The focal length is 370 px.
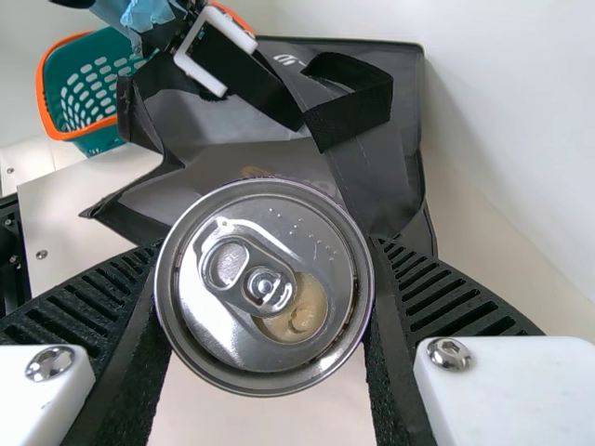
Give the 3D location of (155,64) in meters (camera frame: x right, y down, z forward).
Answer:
(-0.100, -0.110, 0.254)

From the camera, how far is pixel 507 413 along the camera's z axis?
5.4 cm

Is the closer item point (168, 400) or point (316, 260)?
point (316, 260)

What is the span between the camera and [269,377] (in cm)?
9.0

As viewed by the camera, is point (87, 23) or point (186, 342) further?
point (87, 23)

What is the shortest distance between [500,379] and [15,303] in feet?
1.867

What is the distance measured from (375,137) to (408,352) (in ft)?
0.647

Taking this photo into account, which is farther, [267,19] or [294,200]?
[267,19]

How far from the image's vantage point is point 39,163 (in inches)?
29.69

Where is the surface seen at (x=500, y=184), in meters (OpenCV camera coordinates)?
(0.265, -0.050, 0.475)

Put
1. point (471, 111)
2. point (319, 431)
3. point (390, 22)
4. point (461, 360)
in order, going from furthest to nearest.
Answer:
point (390, 22)
point (471, 111)
point (319, 431)
point (461, 360)

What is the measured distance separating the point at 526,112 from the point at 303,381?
1.407 feet

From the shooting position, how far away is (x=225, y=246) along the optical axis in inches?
3.56

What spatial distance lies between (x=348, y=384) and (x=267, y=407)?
89mm

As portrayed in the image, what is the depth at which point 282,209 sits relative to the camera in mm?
96

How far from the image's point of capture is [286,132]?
0.268 metres

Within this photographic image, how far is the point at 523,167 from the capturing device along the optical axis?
0.432 metres

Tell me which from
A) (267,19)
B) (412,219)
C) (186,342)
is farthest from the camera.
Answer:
(267,19)

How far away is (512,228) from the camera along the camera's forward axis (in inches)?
19.12

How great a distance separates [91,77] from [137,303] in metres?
0.767

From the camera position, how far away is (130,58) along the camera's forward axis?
706 millimetres

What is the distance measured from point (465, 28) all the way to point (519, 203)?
22.3 cm

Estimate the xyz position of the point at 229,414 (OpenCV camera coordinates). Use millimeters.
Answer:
(-72, 202, 380)
